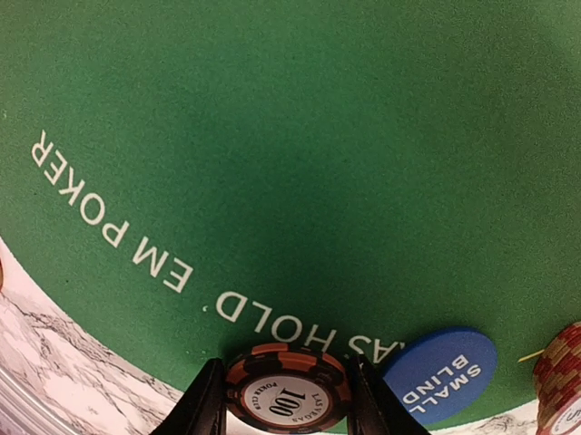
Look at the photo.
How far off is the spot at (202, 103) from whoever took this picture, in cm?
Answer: 7.6 centimetres
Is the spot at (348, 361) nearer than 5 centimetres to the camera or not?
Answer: No
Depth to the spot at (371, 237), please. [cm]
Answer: 8.3 centimetres
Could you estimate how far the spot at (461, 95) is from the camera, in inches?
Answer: 2.8 inches
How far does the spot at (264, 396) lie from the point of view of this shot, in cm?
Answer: 8.1 centimetres
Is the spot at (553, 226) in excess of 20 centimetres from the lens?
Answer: No
